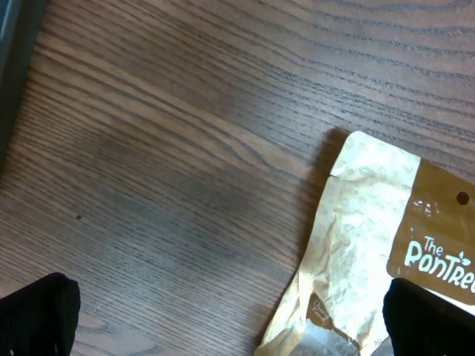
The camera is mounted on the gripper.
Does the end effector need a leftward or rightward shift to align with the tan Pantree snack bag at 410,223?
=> right
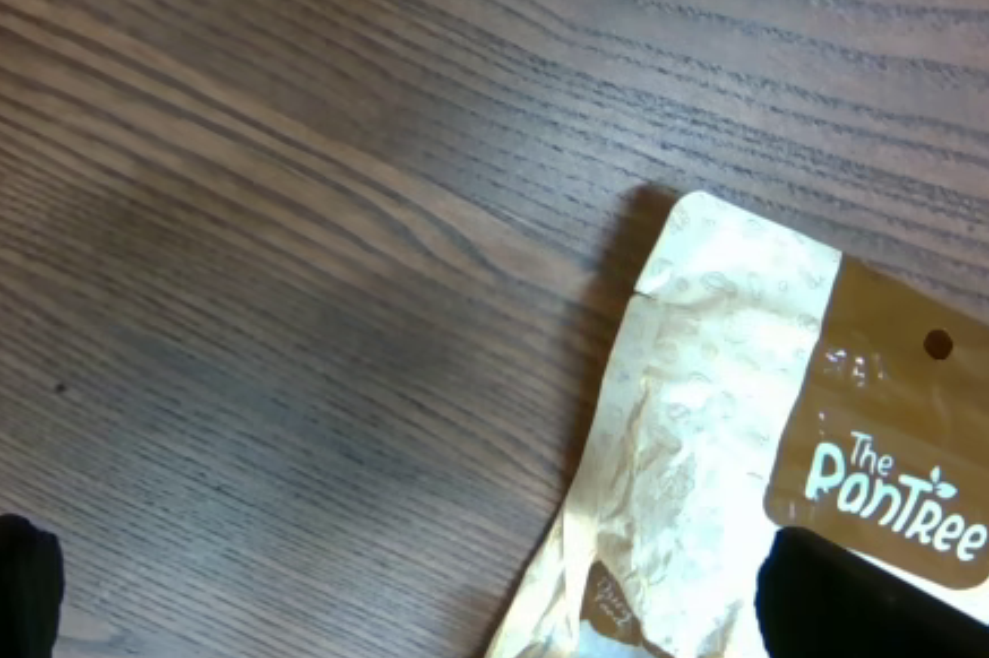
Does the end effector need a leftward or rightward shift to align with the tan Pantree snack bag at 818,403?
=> right
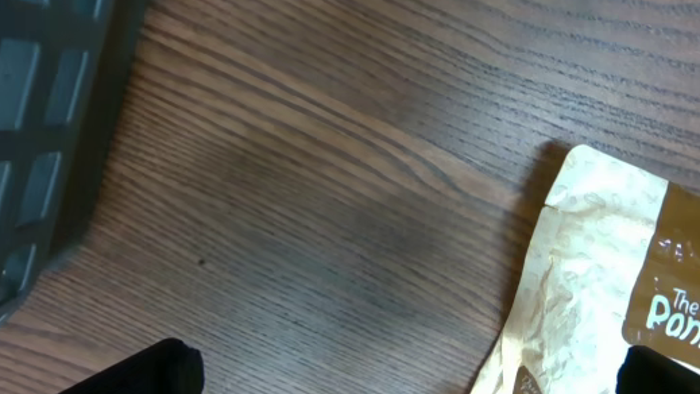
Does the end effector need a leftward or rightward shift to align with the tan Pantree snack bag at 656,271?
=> right
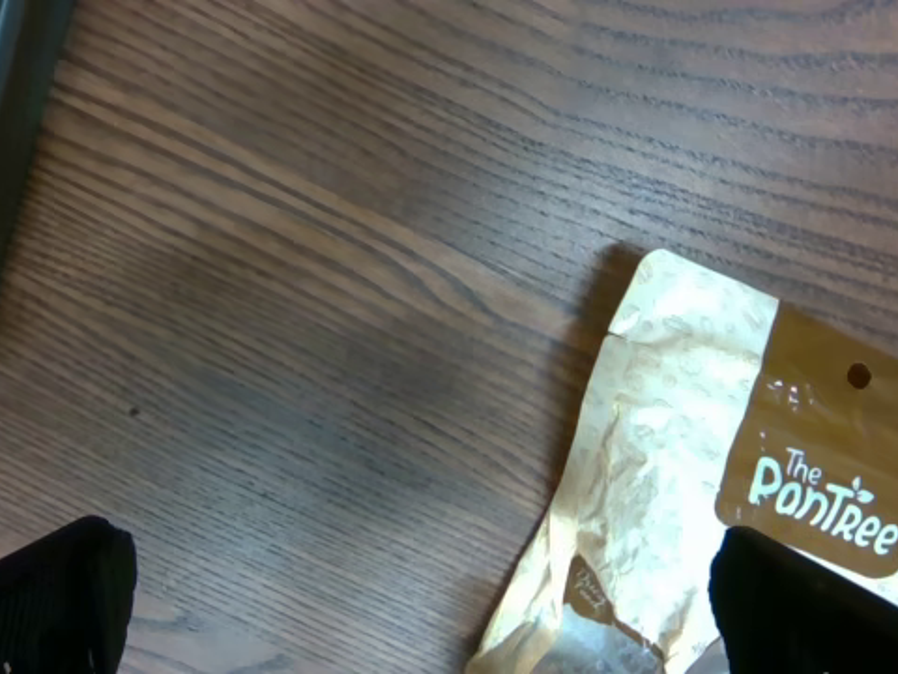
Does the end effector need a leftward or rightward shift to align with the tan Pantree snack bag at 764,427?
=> right
